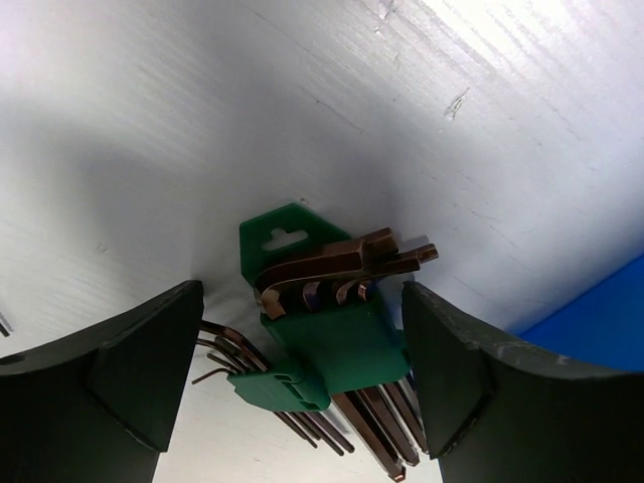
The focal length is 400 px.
**So how far away from us is the spot at pixel column 338, row 167 in this picture in centimetres?**
About 12.0 cm from the camera.

**What is the Euclidean distance between the spot at pixel column 479, row 360 and the spot at pixel column 263, row 38 in centimetres?**
Best guess: 9.1 cm.

**What depth would a depth sensor at the camera report for the spot at pixel column 482, row 88 in centimetres?**
Its depth is about 10.6 cm.

**Which has the larger depth value, the spot at pixel column 479, row 360 or the spot at pixel column 424, row 338?**
I think the spot at pixel column 424, row 338.

**Give the depth of the spot at pixel column 561, row 186 relative to the camera. (Unit: centimetres)**
That's 12.3 cm.

